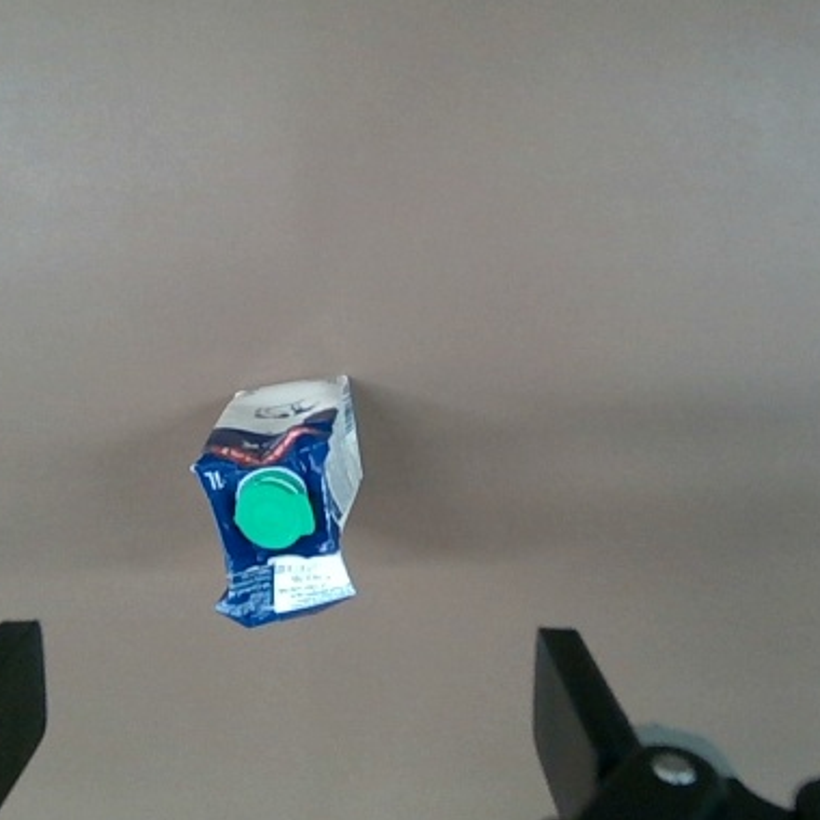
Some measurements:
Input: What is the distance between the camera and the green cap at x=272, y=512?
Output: ~35.3 centimetres
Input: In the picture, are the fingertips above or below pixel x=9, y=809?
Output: above
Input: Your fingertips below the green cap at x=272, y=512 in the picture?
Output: yes
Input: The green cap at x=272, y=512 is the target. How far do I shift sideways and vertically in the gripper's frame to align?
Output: 2.1 centimetres to the left, then 3.3 centimetres down
